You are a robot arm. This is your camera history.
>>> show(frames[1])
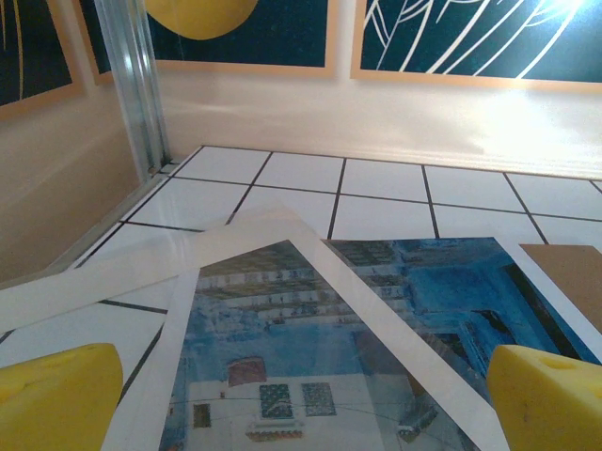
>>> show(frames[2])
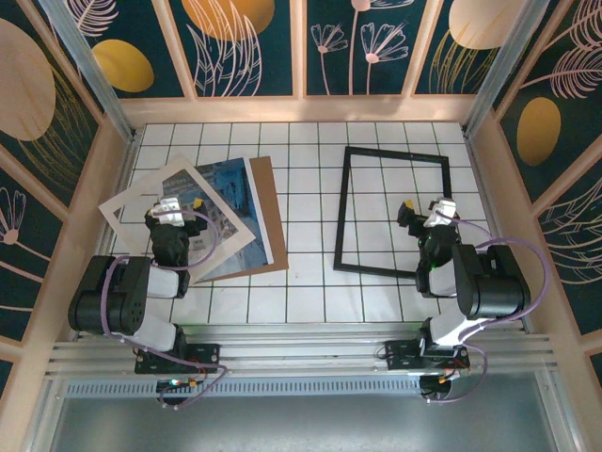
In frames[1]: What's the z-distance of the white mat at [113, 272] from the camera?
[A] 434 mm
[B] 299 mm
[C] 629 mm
B

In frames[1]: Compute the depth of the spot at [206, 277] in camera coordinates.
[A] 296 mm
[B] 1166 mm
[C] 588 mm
A

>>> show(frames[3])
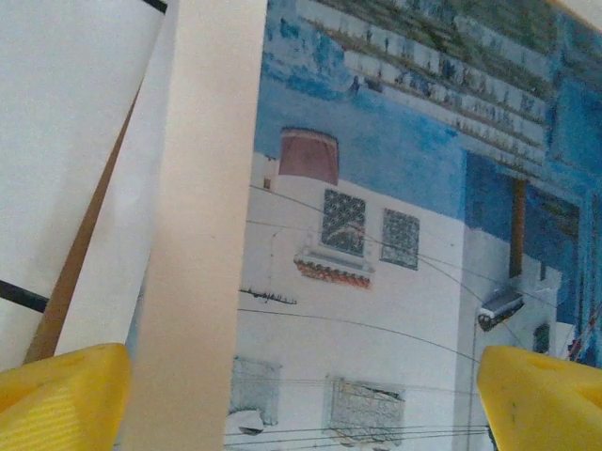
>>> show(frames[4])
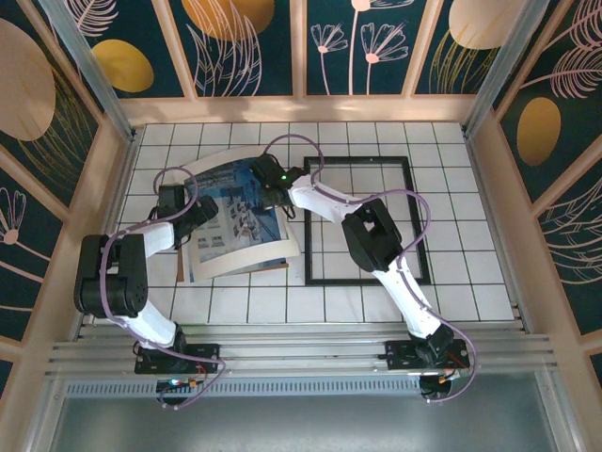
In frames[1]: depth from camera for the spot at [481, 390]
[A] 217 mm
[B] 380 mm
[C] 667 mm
A

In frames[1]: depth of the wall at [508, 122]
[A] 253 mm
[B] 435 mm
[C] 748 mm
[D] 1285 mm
B

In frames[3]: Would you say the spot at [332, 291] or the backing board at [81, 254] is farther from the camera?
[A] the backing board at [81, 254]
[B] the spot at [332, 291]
B

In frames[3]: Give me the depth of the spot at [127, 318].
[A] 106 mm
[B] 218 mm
A

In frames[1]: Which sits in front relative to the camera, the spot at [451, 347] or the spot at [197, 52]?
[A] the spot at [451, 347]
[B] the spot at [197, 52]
A

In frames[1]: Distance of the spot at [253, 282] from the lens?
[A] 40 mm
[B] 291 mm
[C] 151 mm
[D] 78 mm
B

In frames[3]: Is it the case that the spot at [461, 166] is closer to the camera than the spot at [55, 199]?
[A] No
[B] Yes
A

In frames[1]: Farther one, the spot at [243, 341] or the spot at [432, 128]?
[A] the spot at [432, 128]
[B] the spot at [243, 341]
A

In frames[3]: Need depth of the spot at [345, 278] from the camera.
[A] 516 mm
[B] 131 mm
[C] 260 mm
B

